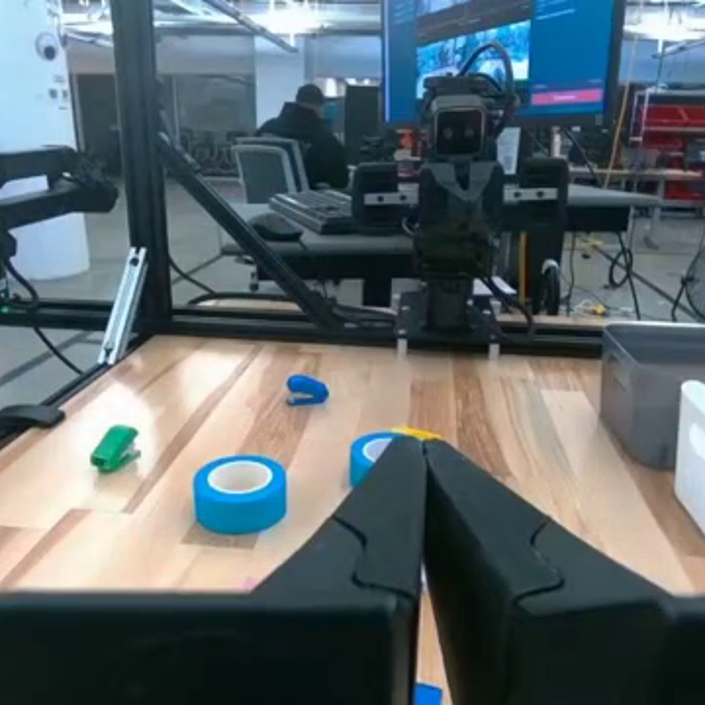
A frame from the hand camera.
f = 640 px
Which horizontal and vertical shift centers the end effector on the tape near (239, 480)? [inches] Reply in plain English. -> Jog 3.7 inches to the left and 7.0 inches down.
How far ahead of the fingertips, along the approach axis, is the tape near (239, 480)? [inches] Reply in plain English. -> The tape near (239, 480) is 11.1 inches ahead.
